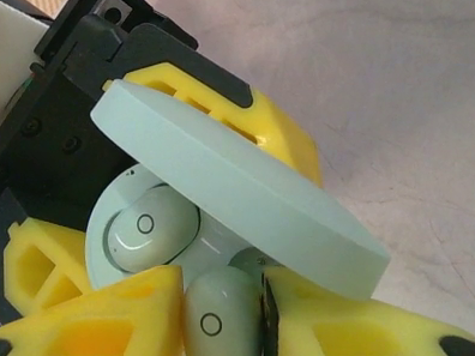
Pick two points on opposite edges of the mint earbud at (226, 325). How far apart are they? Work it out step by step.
True span: about 1.3 cm
Edges: (185, 325), (260, 325)
Apparent span = 260 - 185 = 75 px
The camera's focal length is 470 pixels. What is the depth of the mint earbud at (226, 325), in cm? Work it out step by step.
Distance from the camera = focal length * true span / apparent span = 470 * 1.3 / 75 = 8.1 cm
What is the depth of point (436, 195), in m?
0.32
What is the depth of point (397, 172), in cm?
34.1
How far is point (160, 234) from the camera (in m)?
0.10
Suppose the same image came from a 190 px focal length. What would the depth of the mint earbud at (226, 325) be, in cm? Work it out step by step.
Distance from the camera = focal length * true span / apparent span = 190 * 1.3 / 75 = 3.3 cm
